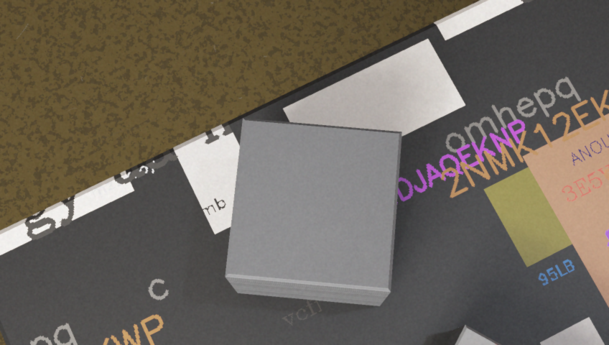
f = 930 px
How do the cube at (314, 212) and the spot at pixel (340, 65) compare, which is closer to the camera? the cube at (314, 212)
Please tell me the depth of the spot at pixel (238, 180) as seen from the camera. 28.5 centimetres
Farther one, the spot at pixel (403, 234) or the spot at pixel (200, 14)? the spot at pixel (200, 14)
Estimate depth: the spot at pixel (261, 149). 28.7 centimetres
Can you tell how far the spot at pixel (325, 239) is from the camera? 28.1 centimetres
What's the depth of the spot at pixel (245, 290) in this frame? 31.5 centimetres
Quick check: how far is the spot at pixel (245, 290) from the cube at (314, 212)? 4.9 centimetres
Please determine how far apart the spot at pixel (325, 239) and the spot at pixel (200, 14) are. 86.7 centimetres
